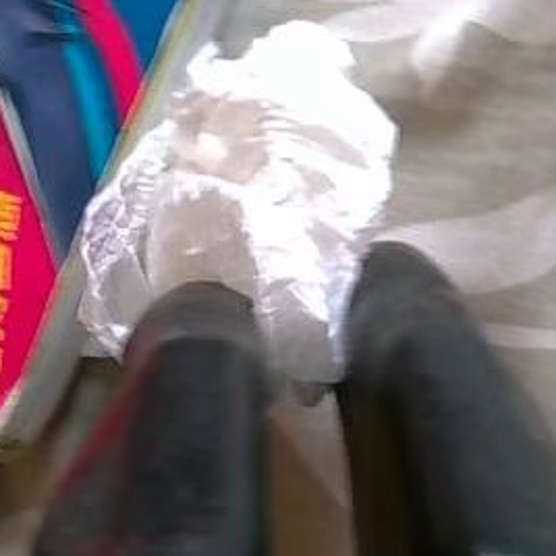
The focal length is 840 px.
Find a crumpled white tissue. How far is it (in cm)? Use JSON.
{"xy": [237, 189], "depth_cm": 10.6}
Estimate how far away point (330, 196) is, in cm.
10.7
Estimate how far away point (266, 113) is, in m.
0.113
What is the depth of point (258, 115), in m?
0.113
